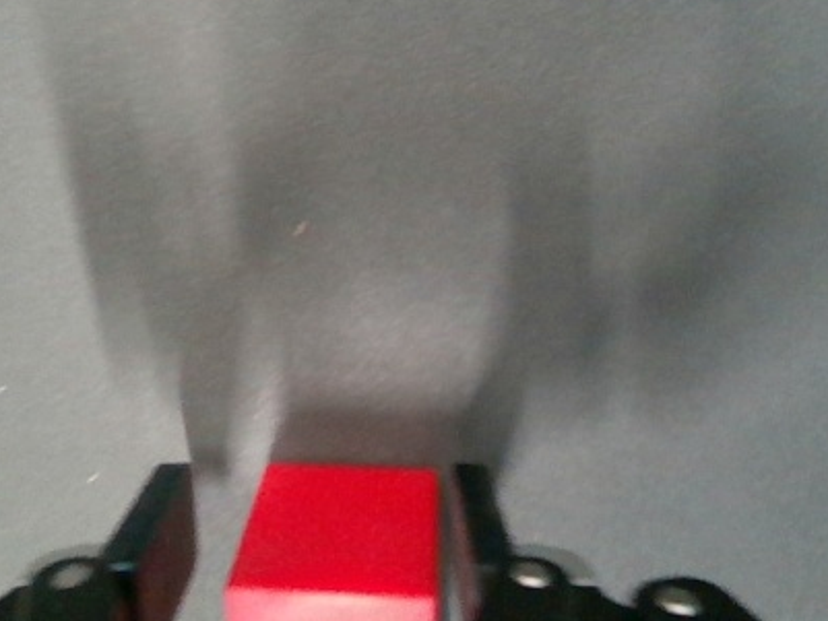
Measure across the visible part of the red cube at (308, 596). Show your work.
True size ≈ 3.5 cm
Opposite edges: (226, 596), (440, 596)
Size in pixels = 440 − 226 = 214 px
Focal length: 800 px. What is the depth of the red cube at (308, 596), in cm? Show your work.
Depth = focal length × true size ÷ size in pixels = 800 × 3.5 ÷ 214 = 13.1 cm
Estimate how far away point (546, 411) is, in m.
0.153
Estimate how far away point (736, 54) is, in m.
0.130
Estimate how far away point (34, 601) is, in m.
0.110
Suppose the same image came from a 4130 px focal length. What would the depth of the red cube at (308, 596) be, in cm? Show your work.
Depth = focal length × true size ÷ size in pixels = 4130 × 3.5 ÷ 214 = 67.5 cm
